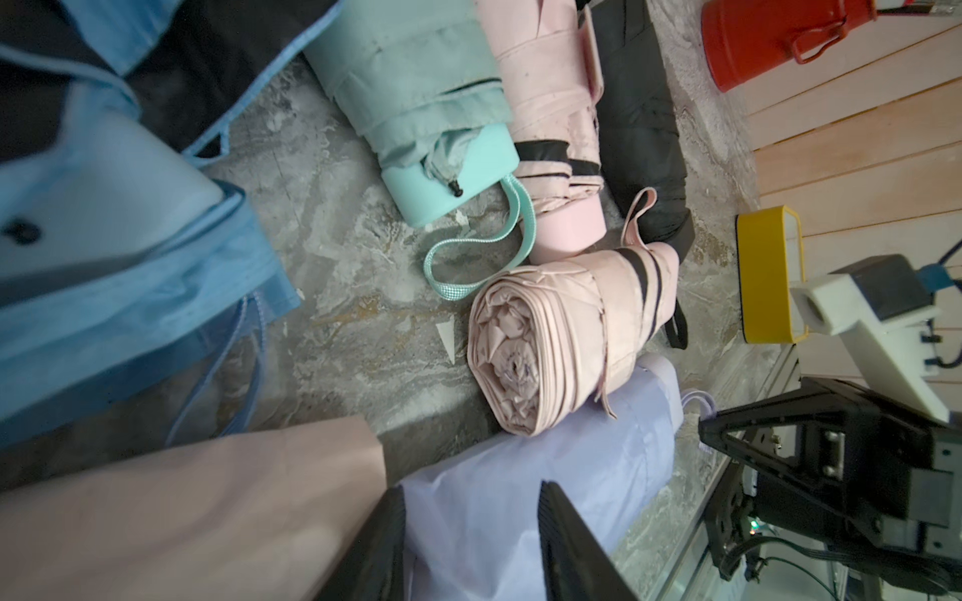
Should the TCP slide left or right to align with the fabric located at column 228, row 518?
left

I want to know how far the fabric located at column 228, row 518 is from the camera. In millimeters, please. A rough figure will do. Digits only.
79

